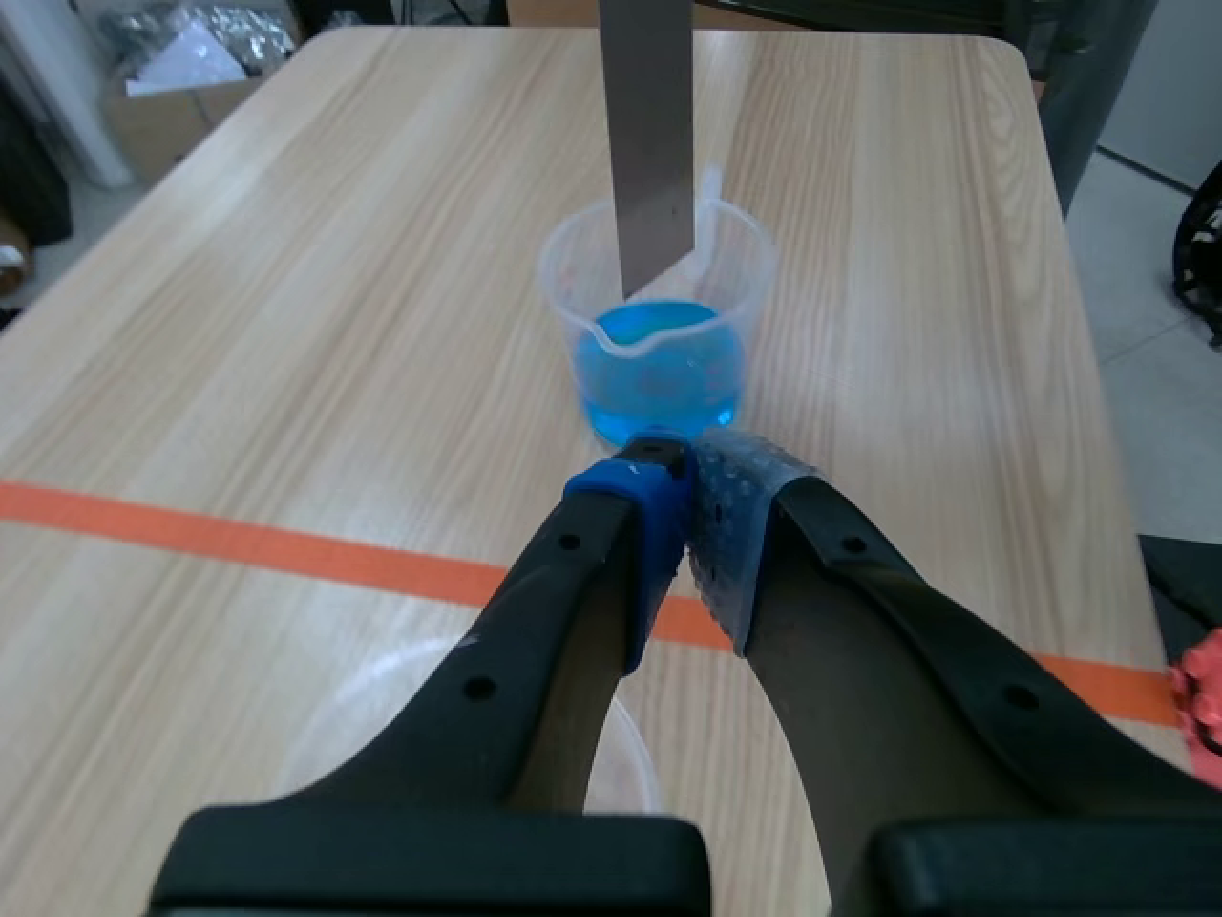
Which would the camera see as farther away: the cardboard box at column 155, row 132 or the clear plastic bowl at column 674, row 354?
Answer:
cardboard box
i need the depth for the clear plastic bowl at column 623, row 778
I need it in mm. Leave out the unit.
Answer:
259
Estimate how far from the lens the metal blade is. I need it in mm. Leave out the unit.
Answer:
225
